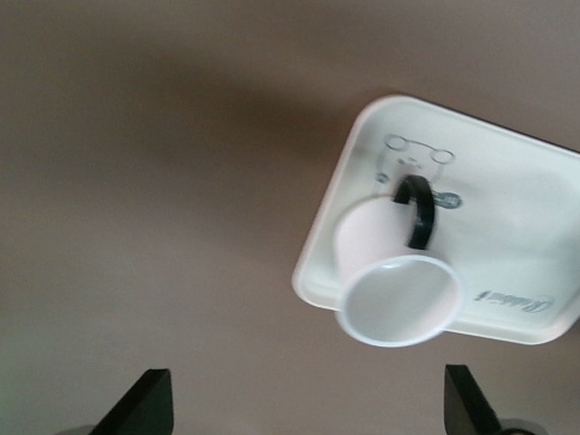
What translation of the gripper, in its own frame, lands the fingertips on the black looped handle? Go 6.4cm right, 5.7cm up and 17.8cm forward.
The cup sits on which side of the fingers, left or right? Right.
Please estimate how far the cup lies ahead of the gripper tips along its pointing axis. 16.2cm from the fingertips.
